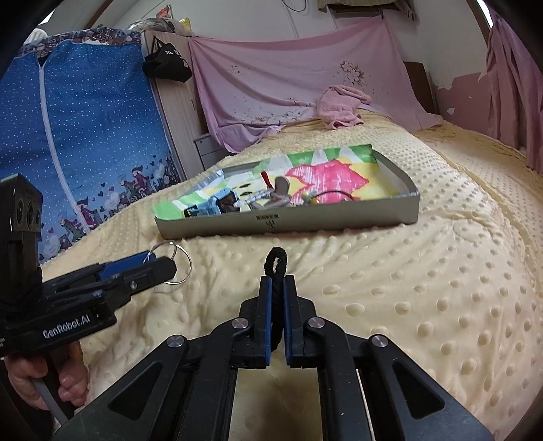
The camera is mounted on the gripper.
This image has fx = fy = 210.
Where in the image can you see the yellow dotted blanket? (x=407, y=288)
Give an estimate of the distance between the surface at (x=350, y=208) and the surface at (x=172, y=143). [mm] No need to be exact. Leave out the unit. 1441
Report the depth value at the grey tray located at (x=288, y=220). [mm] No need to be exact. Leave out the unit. 214
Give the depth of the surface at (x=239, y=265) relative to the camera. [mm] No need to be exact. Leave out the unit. 188
